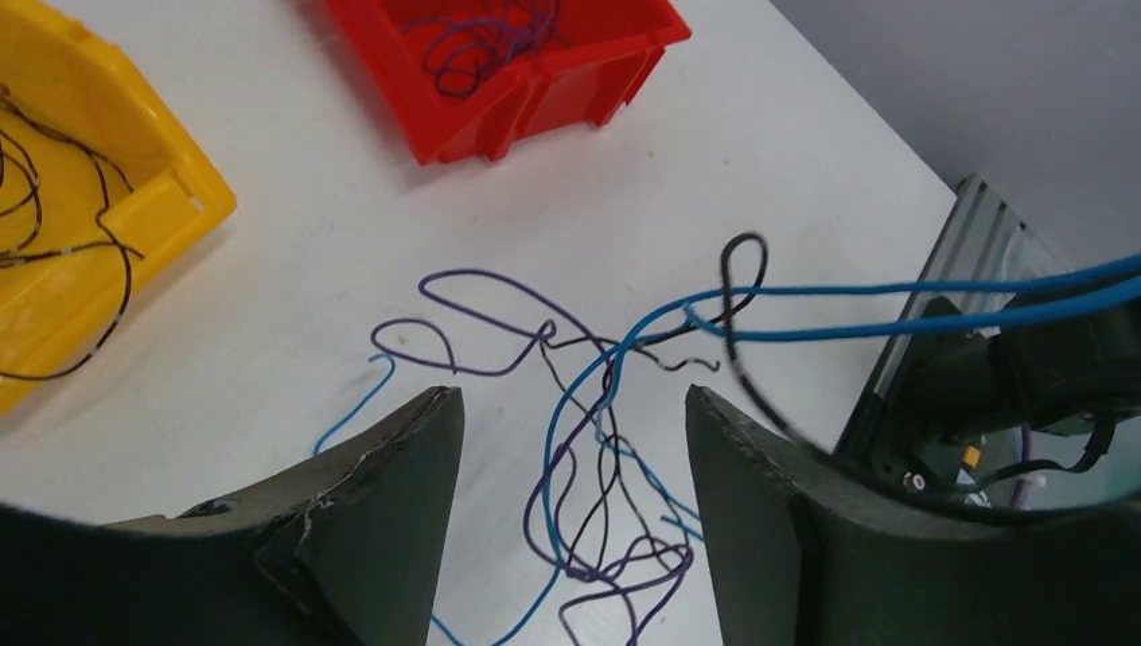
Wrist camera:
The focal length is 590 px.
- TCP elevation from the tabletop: 14.5 cm.
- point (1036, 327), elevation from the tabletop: 9.8 cm.
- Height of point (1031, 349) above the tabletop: 9.3 cm.
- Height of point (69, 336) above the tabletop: 3.2 cm.
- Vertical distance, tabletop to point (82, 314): 3.3 cm.
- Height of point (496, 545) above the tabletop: 0.0 cm.
